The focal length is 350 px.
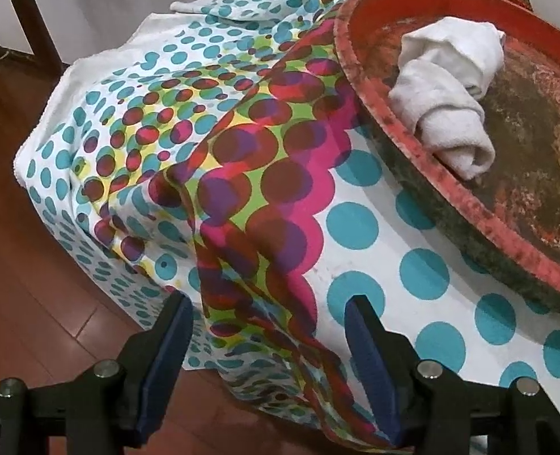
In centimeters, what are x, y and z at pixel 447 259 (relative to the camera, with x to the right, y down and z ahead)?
(7.7, 1.5, 14.7)

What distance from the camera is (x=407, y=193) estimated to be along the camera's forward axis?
0.165m

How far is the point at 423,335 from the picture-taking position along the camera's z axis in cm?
13.0

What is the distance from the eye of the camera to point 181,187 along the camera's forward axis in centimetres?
18.0

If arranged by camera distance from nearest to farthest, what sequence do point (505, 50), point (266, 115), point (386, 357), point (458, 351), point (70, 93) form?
1. point (386, 357)
2. point (458, 351)
3. point (266, 115)
4. point (505, 50)
5. point (70, 93)

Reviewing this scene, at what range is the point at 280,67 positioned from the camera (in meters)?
0.217

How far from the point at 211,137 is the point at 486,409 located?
0.576 feet

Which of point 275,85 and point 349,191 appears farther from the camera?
point 275,85

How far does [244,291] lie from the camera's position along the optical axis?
0.653 feet

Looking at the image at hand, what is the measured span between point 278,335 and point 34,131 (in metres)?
0.422

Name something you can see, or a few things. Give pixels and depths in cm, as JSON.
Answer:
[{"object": "colourful dotted cloth", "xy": [387, 225], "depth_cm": 15.5}, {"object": "tray", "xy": [387, 4], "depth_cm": 23.5}, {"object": "white roll", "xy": [444, 83], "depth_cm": 16.2}]

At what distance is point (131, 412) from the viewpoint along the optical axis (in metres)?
0.065

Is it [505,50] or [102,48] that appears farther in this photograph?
[102,48]

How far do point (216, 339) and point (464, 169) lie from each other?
0.672 feet

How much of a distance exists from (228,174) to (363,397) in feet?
0.418

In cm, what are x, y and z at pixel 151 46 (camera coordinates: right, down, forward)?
(-20.6, -28.8, 47.7)

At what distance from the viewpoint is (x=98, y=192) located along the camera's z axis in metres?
0.318

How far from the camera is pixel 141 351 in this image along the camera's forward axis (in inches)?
3.28
